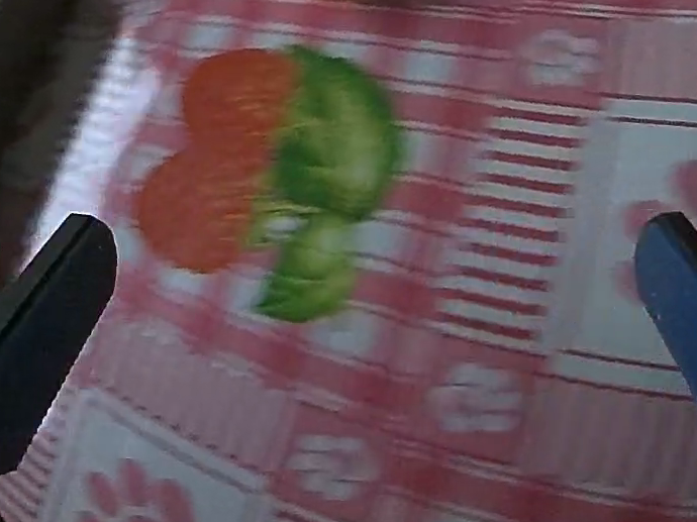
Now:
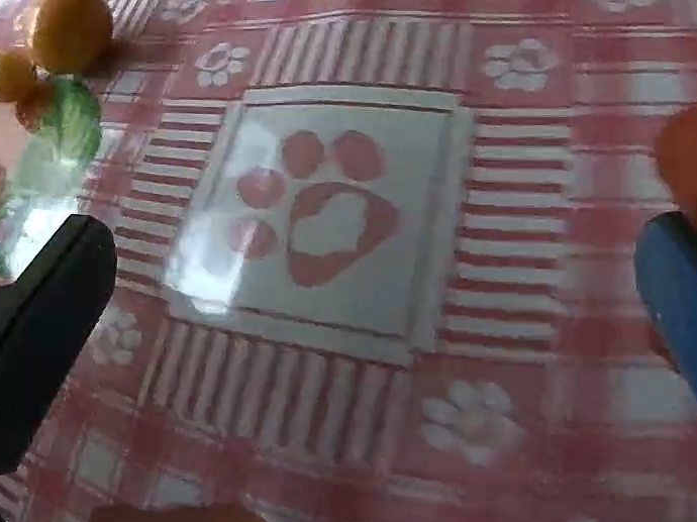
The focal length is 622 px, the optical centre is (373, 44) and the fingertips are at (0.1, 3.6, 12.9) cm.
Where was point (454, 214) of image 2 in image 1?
out of view
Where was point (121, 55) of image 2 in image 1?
[405, 27]
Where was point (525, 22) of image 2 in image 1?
out of view
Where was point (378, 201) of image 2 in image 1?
out of view
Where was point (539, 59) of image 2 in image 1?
out of view
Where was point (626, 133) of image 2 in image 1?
out of view
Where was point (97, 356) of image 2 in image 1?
[450, 423]
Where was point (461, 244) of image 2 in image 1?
out of view
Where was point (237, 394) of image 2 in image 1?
[651, 453]
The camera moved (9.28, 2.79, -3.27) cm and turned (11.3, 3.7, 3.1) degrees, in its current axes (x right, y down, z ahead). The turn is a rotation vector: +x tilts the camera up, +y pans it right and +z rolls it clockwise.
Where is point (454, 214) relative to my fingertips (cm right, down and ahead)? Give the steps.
Same point in image 1: out of view, so can't triangulate
Depth ≈ 14.2 cm
Right of the camera = (x - centre x) × depth / focal length = (454 - 373) × 14.2 / 622 = 1.8 cm
Down from the camera = (y - centre y) × depth / focal length = (214 - 44) × 14.2 / 622 = 3.9 cm
Offset = (right, down, depth) - fingertips = (1.8, 3.9, 14.2) - (0.1, 3.6, 12.9) = (1.7, 0.3, 1.3) cm
Between the fingers? maybe
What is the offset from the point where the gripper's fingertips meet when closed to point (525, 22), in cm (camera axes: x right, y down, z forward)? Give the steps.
Same point in image 1: out of view, so can't triangulate
Depth ≈ 17.5 cm
Right of the camera = (x - centre x) × depth / focal length = (525 - 373) × 17.5 / 622 = 4.3 cm
Down from the camera = (y - centre y) × depth / focal length = (22 - 44) × 17.5 / 622 = -0.6 cm
Offset = (right, down, depth) - fingertips = (4.3, -0.6, 17.5) - (0.1, 3.6, 12.9) = (4.2, -4.2, 4.6) cm
Between the fingers? no
